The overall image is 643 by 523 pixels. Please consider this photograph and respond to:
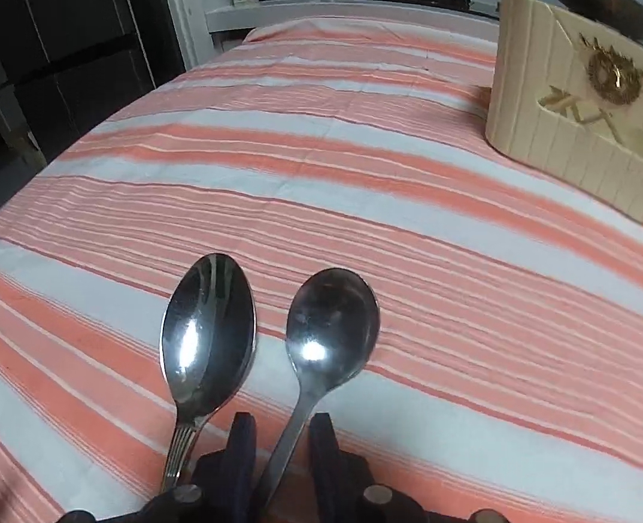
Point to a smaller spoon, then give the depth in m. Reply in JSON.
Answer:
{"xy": [330, 331], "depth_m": 0.126}

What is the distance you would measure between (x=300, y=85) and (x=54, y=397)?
13.36 inches

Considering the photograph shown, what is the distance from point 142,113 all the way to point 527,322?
1.294ft

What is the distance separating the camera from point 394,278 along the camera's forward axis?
0.541ft

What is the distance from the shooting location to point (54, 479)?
9.9 centimetres

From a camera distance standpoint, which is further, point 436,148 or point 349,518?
point 436,148

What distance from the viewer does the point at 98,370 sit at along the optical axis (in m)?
0.136

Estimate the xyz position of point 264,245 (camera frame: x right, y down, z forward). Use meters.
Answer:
(-0.028, -0.008, 0.184)

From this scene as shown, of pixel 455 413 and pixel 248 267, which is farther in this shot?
pixel 248 267

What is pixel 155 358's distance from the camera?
5.51 inches

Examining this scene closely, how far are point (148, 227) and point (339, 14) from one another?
56.3 cm

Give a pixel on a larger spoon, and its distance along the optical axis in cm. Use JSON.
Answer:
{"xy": [208, 331], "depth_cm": 12.7}

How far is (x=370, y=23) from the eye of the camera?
0.514 metres

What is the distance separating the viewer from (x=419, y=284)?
16.3 cm

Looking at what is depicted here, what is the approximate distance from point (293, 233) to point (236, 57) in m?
0.423

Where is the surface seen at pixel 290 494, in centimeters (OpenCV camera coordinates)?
(-0.9, 7.6, 10.3)

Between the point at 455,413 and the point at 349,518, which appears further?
the point at 455,413

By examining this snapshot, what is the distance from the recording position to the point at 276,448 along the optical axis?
0.375ft

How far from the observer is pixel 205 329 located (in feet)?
0.419
